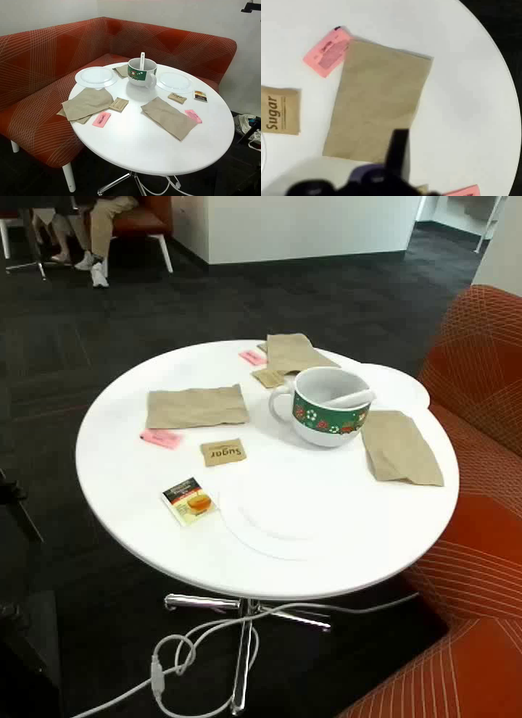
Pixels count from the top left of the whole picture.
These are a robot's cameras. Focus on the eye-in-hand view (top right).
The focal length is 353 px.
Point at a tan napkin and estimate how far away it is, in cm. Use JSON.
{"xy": [376, 97], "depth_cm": 46.0}
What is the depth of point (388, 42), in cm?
43.8
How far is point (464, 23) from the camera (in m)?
0.452
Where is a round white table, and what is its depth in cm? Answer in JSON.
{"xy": [473, 87], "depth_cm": 49.2}
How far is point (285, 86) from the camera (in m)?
0.431
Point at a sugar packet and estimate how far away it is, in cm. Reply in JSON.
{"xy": [279, 112], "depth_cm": 44.0}
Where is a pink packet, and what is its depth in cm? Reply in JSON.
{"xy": [328, 53], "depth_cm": 42.6}
